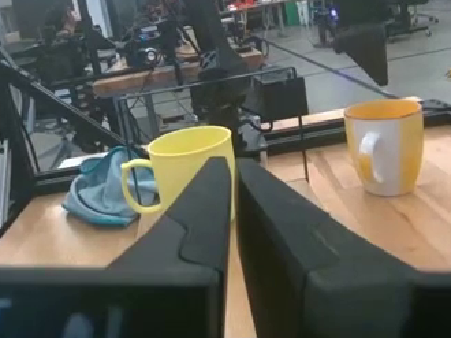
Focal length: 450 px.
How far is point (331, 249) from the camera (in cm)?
6.5
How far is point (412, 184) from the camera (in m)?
0.55
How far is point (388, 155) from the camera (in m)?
0.53
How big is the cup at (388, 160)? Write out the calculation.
Physical size ≈ 12.2 cm
Edges: (381, 99), (392, 195)
Size in the image = √((392 − 381)² + (195 − 99)²) = 97 px
